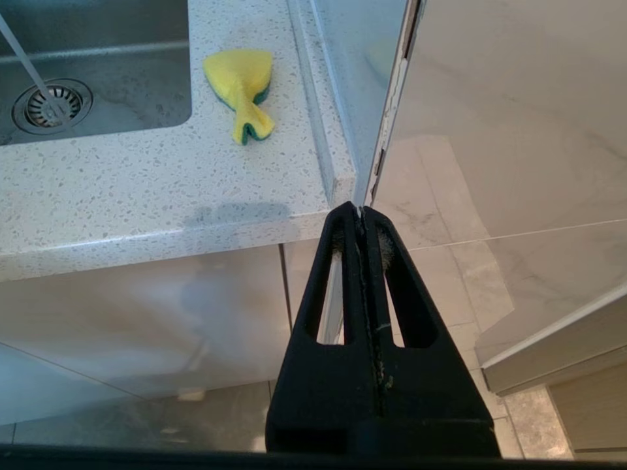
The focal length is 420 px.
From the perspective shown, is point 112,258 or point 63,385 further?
point 63,385

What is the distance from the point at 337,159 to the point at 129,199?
160 mm

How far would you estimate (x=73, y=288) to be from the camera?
0.382 meters

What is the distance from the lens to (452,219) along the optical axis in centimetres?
31.8

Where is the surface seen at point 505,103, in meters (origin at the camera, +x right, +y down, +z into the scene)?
(0.096, -0.066, 0.209)

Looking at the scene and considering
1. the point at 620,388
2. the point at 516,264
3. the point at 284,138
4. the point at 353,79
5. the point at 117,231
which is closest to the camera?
the point at 353,79

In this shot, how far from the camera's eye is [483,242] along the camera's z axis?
37.4 centimetres

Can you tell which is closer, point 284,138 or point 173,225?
point 173,225

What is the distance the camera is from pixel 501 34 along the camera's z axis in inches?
6.70

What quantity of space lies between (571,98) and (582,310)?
0.653 m

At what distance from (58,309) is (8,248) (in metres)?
0.143

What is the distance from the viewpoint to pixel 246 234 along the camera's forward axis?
31.9cm

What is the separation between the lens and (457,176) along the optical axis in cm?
26.5

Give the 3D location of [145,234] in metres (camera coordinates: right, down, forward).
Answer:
(-0.122, 0.000, 0.305)

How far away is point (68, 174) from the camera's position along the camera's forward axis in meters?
0.327

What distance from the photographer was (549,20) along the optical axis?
16.8 centimetres

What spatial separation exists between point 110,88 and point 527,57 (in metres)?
0.675

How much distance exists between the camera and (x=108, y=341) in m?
0.539

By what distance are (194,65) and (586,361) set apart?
90.2cm

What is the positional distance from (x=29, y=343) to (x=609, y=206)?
24.53 inches

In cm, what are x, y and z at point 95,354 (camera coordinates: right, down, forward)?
(-30.3, 16.6, 58.3)

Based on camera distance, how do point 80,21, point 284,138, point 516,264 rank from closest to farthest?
1. point 284,138
2. point 516,264
3. point 80,21
